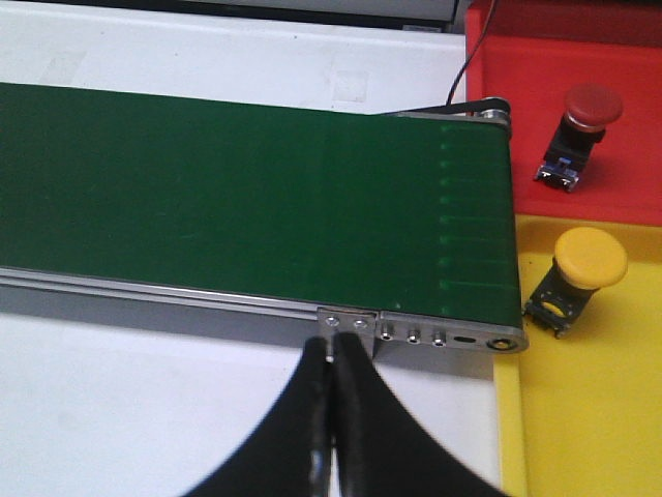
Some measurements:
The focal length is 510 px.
Input: distance from camera to the spot at pixel <379, 124>? Answer in a sentence.
Output: In this image, the depth of the spot at pixel <379, 124> is roughly 13.8 inches.
Input: Give me the range from the camera to the spot at pixel <177, 141>. Answer in a sentence.
Output: The spot at pixel <177, 141> lies at roughly 13.7 inches from the camera.
Input: distance camera the spot at pixel <572, 387>
Answer in a sentence.
Output: Looking through the camera, the spot at pixel <572, 387> is about 12.7 inches away.
Input: How far back from the lens is the spot at pixel <302, 262>? Answer in a sentence.
Output: The distance between the lens and the spot at pixel <302, 262> is 11.6 inches.
